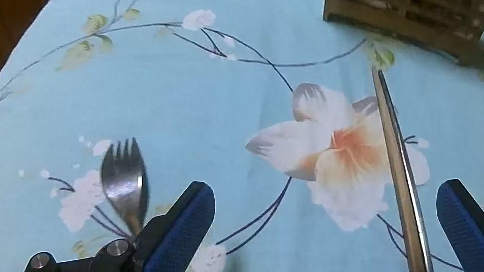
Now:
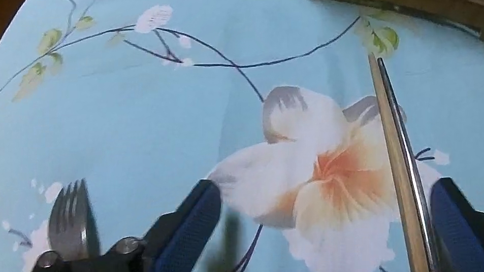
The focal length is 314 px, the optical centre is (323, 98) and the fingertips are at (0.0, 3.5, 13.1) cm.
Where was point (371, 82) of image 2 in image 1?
[372, 86]
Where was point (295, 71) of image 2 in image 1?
[317, 73]
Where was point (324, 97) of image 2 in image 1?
[338, 93]
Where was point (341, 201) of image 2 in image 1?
[350, 165]
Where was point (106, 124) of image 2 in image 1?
[158, 96]
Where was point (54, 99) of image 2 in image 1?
[103, 72]
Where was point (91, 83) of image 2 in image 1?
[142, 63]
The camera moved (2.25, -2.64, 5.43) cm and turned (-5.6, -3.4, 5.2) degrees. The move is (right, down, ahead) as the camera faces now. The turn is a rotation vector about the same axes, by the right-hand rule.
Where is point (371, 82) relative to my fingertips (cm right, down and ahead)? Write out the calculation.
In image 1: (372, 86)
Lens distortion: small
Corrected for the turn = (372, 86) rotated by (5.6, 3.4, -5.2) degrees = (389, 49)
Parallax in y = 49 - 82 = -33 px
Pixels from centre = 49 - 98 = -49 px
Depth = (focal length * move down - pixels from centre * move ahead) / parallax = (314 * (-2.64) - (-49) * 5.43) / (-33) = (-828.96 - (-266.07)) / (-33) = -562.89 / (-33) = 17.1 cm
Right of the camera = (x - centre x) * depth / focal length = (371 - 323) * 17.1 / 314 = 2.6 cm
Down from the camera = (y - centre y) * depth / focal length = (82 - 98) * 17.1 / 314 = -0.9 cm
From the fingertips = (right, down, depth) - fingertips = (2.6, -0.9, 17.1) - (0.0, 3.5, 13.1) = (2.6, -4.4, 4.0) cm
If I closed now, would that point be between the fingertips? no
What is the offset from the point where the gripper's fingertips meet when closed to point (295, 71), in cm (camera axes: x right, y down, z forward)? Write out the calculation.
In image 1: (317, 73)
Lens distortion: small
Corrected for the turn = (317, 73) rotated by (5.6, 3.4, -5.2) degrees = (332, 42)
Parallax in x = 332 - 295 = 37 px
Pixels from centre = 332 - 323 = 9 px
Depth = (focal length * move right - pixels from centre * move ahead) / parallax = (314 * 2.25 - 9 * 5.43) / 37 = (706.5 - 48.87) / 37 = 657.63 / 37 = 17.8 cm
Right of the camera = (x - centre x) * depth / focal length = (295 - 323) * 17.8 / 314 = -1.6 cm
Down from the camera = (y - centre y) * depth / focal length = (71 - 98) * 17.8 / 314 = -1.5 cm
From the fingertips = (right, down, depth) - fingertips = (-1.6, -1.5, 17.8) - (0.0, 3.5, 13.1) = (-1.6, -5.0, 4.7) cm
If I closed now, would that point be between the fingertips? no
